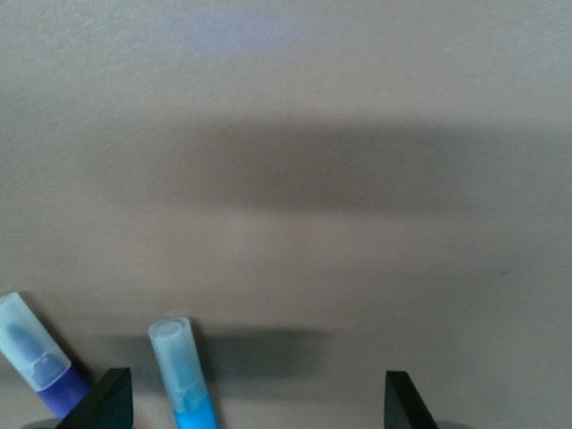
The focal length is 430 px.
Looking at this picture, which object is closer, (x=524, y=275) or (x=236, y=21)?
(x=236, y=21)

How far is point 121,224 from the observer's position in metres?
0.16

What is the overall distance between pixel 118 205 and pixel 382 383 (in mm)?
130

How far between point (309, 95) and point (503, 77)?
0.218 ft

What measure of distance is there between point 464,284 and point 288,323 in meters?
0.07

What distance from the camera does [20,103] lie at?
0.464 feet

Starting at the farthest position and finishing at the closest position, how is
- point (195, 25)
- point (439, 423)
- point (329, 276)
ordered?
point (439, 423)
point (329, 276)
point (195, 25)

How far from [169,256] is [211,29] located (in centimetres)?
8.0

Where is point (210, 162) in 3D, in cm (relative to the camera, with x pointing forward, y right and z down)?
(15.0, -2.6, -1.8)

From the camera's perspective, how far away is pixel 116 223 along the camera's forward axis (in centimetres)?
15.6

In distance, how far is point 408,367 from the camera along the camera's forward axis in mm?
181

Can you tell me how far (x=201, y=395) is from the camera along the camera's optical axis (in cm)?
17.3

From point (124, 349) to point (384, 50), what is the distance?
14.8cm

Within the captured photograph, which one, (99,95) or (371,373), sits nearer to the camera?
(99,95)

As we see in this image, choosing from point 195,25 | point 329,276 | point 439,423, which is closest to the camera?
point 195,25

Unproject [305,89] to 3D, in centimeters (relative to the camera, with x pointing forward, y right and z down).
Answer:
(14.4, 0.7, -4.1)

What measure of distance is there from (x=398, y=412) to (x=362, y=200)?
2.82 inches

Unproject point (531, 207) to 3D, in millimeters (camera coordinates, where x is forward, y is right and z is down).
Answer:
(161, 93, -3)

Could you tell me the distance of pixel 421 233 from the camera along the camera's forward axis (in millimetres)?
162

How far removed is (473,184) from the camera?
0.16 meters

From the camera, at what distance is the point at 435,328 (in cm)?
17.6

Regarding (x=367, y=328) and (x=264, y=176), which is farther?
(x=367, y=328)

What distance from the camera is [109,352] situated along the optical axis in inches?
6.77
